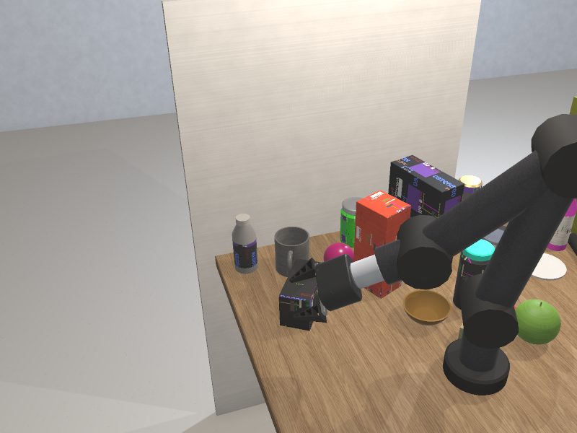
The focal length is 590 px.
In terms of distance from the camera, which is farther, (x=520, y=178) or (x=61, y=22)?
(x=61, y=22)

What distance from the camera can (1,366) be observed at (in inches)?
90.23

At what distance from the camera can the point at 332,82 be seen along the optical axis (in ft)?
5.091

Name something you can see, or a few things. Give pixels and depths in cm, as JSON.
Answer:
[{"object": "coaster", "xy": [549, 268], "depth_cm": 126.2}, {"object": "bottle", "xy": [244, 245], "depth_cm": 123.6}]

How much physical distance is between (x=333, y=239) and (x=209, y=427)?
101.4 centimetres

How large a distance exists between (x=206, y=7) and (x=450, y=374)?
95.1 centimetres

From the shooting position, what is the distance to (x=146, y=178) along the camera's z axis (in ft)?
11.688

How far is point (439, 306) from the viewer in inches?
45.47

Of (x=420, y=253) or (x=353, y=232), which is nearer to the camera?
(x=420, y=253)

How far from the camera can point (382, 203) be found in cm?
113.6

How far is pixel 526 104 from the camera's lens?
4422 millimetres

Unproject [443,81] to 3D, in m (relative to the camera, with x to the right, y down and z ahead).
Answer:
(0.438, -0.379, 1.658)

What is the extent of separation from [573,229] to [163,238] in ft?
6.674

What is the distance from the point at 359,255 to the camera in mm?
1198

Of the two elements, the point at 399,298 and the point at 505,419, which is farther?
the point at 399,298

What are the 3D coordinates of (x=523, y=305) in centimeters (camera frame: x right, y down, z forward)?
(42.7, 16.2, 107.0)

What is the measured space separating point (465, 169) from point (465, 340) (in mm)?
2765

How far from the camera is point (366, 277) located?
94.1 centimetres
